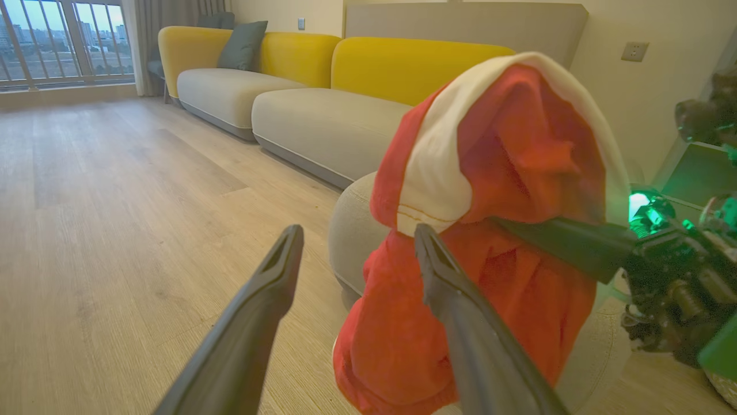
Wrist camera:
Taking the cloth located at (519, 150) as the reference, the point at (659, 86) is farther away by 3 feet.
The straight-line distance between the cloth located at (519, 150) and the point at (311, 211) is 4 feet.
